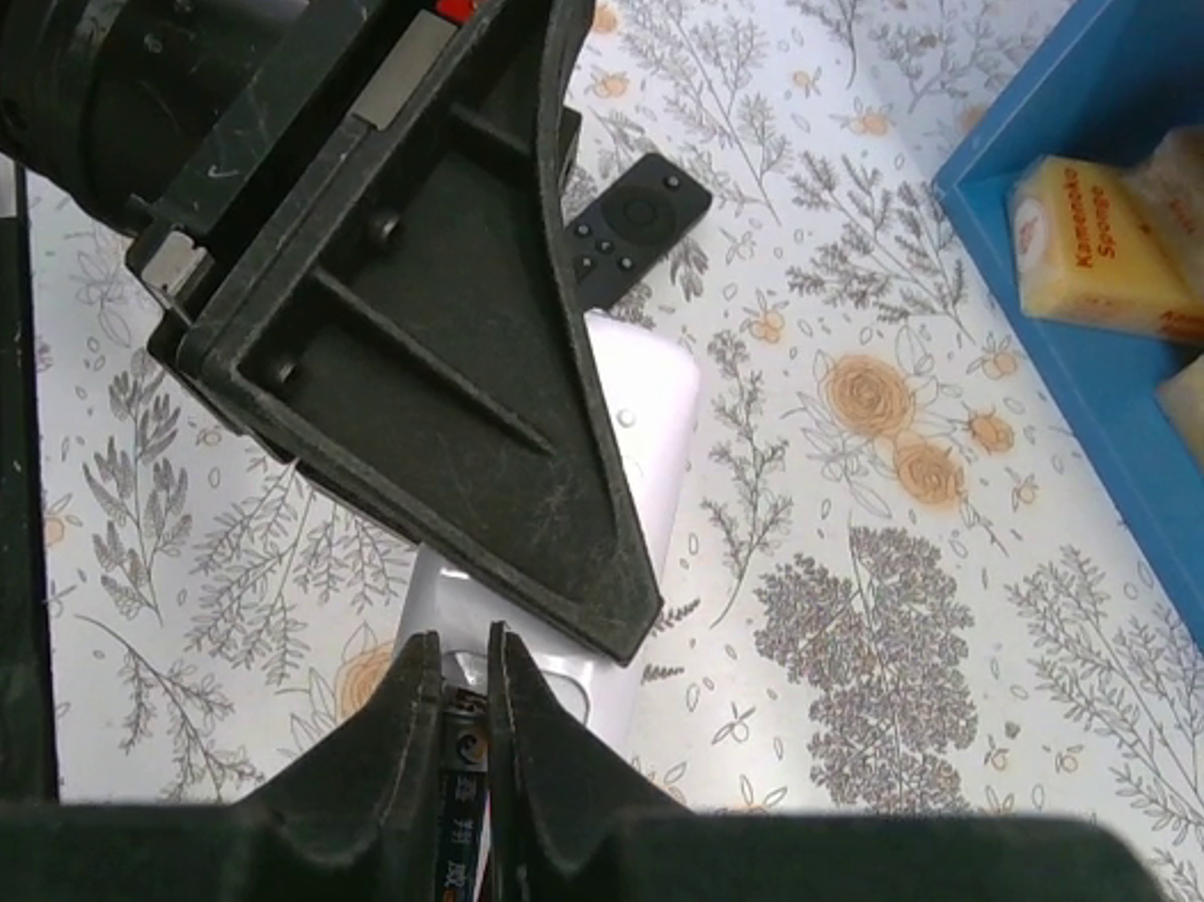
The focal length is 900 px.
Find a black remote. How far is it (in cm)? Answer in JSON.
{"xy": [628, 230], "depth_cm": 38.4}
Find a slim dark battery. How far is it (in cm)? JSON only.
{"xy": [465, 713], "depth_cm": 14.2}
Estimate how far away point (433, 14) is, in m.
0.153
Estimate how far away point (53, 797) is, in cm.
29.3
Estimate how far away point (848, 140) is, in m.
0.433
